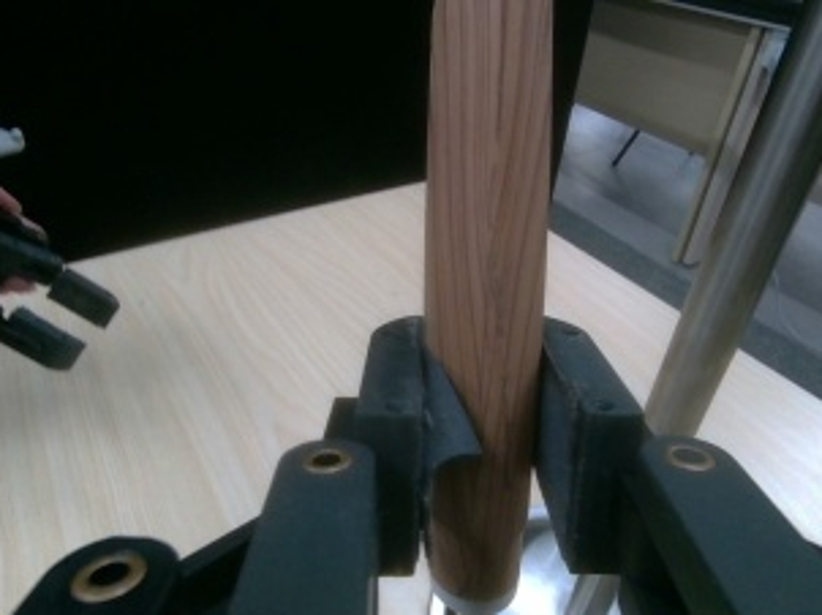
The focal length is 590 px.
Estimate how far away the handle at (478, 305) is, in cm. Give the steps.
Actual size ≈ 1.8 cm
Endpoints: (425, 304), (542, 308)
Apparent size = √((542 − 425)² + (308 − 304)²) = 117 px
Depth = focal length × actual size ÷ apparent size = 590 × 1.8 ÷ 117 = 9.1 cm
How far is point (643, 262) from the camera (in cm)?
205.1
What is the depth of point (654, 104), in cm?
192.6
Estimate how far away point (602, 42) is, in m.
1.969
